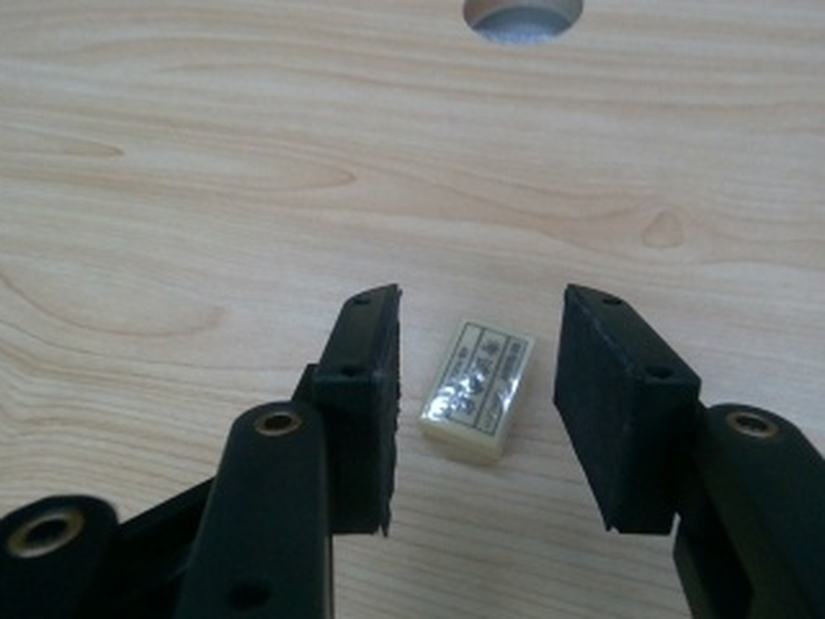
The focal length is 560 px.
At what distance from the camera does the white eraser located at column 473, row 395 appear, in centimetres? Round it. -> 14 cm
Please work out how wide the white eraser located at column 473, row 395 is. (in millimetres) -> 20 mm
